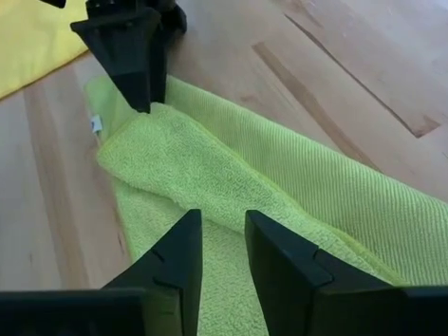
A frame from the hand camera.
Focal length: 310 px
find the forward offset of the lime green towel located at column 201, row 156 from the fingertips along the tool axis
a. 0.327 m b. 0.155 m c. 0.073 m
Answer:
b.
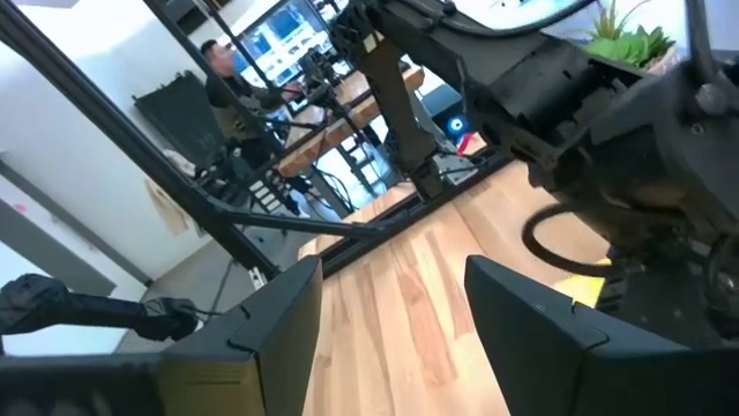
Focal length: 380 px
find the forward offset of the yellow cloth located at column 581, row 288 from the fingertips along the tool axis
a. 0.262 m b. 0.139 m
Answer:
a.
